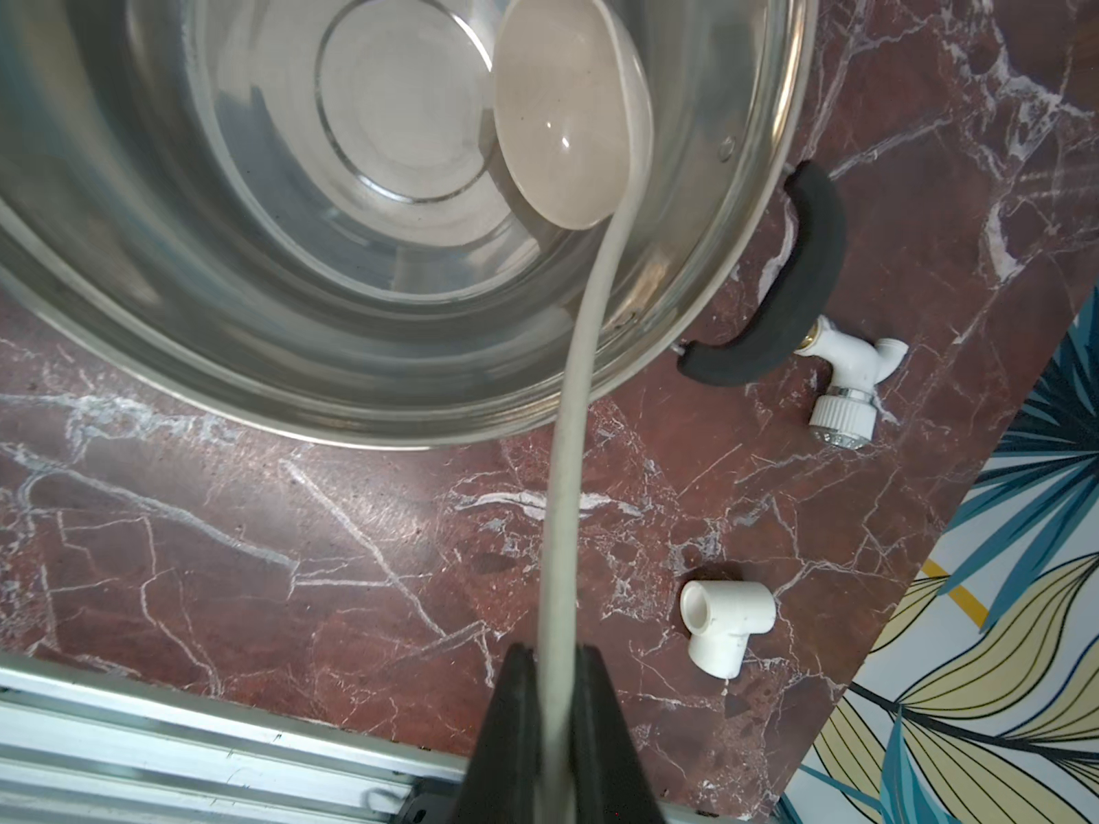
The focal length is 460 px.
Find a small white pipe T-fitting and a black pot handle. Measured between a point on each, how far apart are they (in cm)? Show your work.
Small white pipe T-fitting: at (729, 610), depth ≈ 32.7 cm
Black pot handle: at (729, 364), depth ≈ 17.4 cm
Difference in the image plane ≈ 16.0 cm
Depth difference = 32.7 - 17.4 = 15.3 cm
Straight-line distance = √(difference in the image plane² + depth difference²) = √(16.0² + 15.3²) = 22.1 cm
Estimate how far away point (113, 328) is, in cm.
12.4
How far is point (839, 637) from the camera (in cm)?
41.9
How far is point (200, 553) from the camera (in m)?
0.249
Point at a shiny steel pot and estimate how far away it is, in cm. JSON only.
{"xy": [225, 181], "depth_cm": 21.3}
